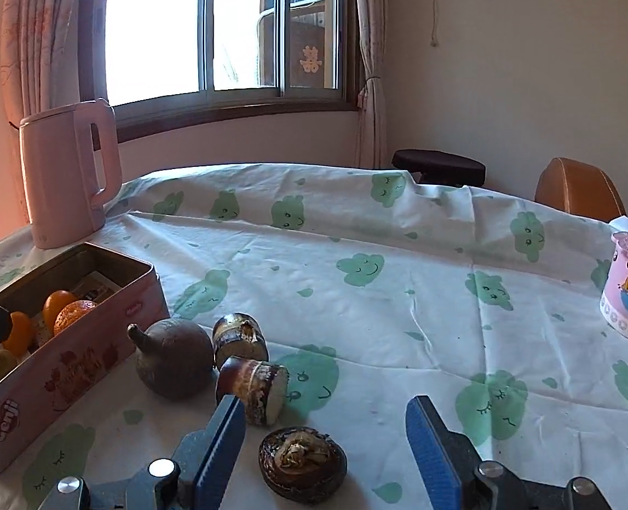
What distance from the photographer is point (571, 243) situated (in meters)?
0.312

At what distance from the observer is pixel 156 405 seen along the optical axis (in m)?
0.172

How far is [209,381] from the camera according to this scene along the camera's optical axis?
0.190m

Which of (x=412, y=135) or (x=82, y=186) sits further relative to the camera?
(x=412, y=135)

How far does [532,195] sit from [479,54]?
106.6 cm

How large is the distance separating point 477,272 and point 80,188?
54.2 cm

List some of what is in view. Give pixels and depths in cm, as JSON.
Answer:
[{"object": "dark wrinkled fruit", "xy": [303, 464], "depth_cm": 12.1}]

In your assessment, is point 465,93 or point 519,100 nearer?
point 519,100

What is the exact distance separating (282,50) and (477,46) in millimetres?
1335

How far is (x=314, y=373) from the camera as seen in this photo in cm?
19.8

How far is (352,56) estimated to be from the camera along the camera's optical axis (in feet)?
6.751

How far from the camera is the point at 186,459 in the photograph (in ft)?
0.221

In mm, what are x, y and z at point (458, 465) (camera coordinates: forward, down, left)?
(65, 51, -36)

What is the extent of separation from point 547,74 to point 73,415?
2.607 m

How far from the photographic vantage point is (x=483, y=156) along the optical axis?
6.896 ft

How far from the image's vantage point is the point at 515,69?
1.734 m

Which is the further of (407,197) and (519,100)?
(519,100)

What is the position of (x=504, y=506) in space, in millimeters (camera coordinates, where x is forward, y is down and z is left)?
(48, 51, -41)
